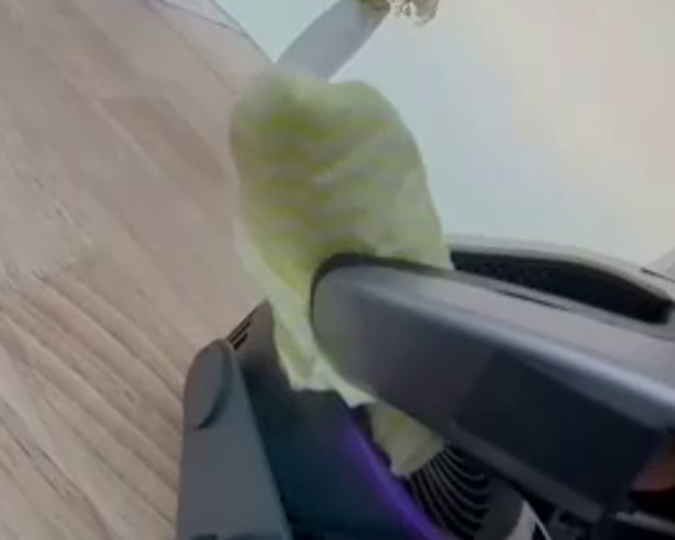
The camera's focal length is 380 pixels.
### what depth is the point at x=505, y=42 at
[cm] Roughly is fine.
93cm

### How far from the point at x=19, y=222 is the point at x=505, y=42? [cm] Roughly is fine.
112cm

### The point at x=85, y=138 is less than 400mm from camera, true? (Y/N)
Y

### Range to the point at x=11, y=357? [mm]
106mm

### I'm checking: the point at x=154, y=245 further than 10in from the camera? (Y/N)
N

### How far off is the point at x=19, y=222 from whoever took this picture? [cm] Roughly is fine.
14cm

